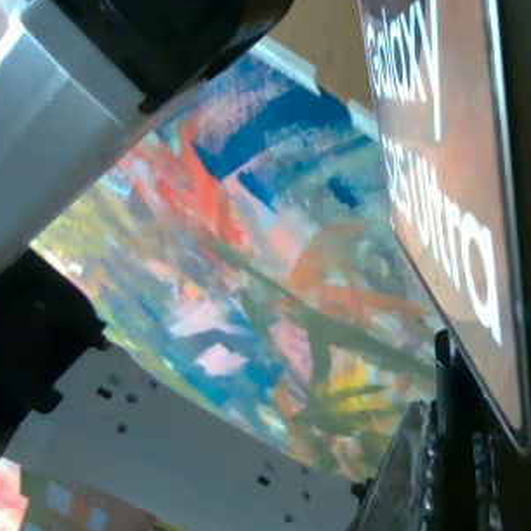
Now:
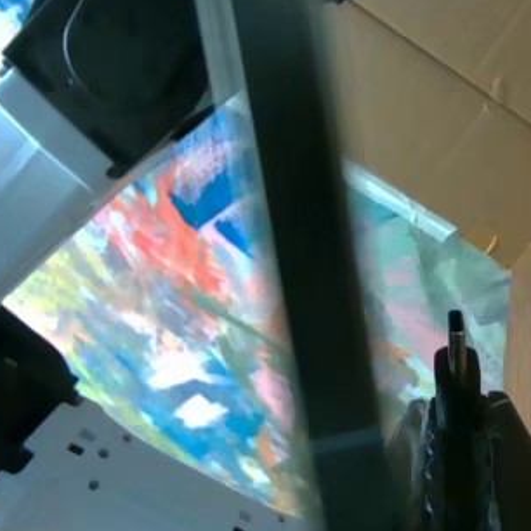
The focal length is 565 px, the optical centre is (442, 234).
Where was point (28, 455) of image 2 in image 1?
[58, 396]
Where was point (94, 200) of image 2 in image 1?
[125, 137]
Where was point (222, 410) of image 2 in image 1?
[242, 359]
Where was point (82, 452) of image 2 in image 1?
[110, 395]
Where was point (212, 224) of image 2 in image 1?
[235, 176]
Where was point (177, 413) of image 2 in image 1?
[199, 361]
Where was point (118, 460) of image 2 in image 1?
[146, 406]
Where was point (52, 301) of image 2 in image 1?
[78, 246]
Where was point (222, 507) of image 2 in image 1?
[247, 457]
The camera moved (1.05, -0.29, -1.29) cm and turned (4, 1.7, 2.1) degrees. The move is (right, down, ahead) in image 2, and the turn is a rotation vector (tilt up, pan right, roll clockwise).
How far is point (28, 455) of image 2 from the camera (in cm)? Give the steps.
In image 1: (58, 396)
Lens distortion: too large to triangulate
Depth by eye ≈ 30.6 cm
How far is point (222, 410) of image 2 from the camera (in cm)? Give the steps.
In image 1: (242, 359)
Lens distortion: small
Corrected for the turn = (242, 359) rotated by (-4, -1.7, -2.1) degrees = (225, 411)
Parallax in x = 225 - 222 = 3 px, too small to triangulate
Depth by eye ≈ 129.0 cm
